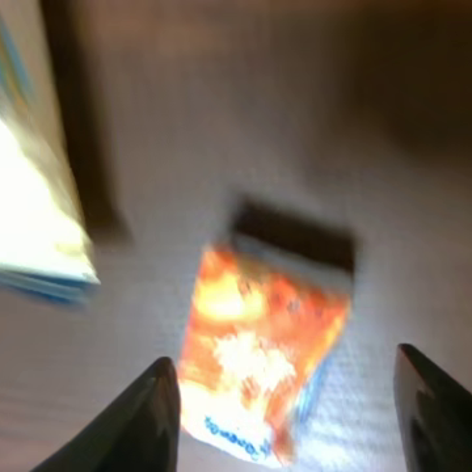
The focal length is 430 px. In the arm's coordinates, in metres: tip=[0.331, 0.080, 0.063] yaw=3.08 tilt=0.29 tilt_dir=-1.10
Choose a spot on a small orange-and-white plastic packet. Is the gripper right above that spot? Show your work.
Small orange-and-white plastic packet: at (269, 319)
Where the gripper would land: (296, 318)
Gap right in the picture ≈ -0.008 m
Gap up in the picture ≈ 0.000 m
Picture right, in the arm's axes = (cos(yaw), sin(yaw)) = (cos(3.08), sin(3.08)) = (-0.998, 0.062)
Picture up, in the arm's axes = (-sin(yaw), cos(yaw)) = (-0.062, -0.998)
Move = gap right × picture right + gap up × picture up = -0.008 × (-0.998, 0.062) + 0.000 × (-0.062, -0.998) = (0.008, 0.000) m
Goal = tip + move = (0.331, 0.080) + (0.008, 0.000) = (0.339, 0.080) m
Distance to move = √(0.008² + 0.000²) = 0.008 m
Lined up (within 0.02 m)? 0.008 < 0.02, so yes
